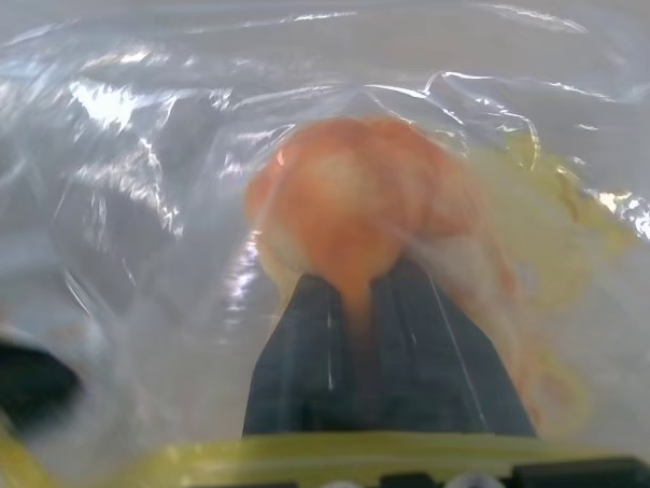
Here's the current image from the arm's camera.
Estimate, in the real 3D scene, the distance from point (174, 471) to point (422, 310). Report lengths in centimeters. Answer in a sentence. I get 4.5 cm.
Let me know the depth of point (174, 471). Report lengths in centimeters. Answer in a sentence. Point (174, 471) sits about 6.4 cm away.
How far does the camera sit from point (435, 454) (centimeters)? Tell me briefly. 5.9 cm from the camera.
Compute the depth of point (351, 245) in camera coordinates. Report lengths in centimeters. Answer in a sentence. It's about 7.6 cm away.
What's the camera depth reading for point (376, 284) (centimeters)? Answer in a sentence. That's 7.0 cm.
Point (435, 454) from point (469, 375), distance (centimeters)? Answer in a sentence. My estimate is 1.2 cm.
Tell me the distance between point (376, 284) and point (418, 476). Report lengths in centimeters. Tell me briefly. 2.8 cm or so.
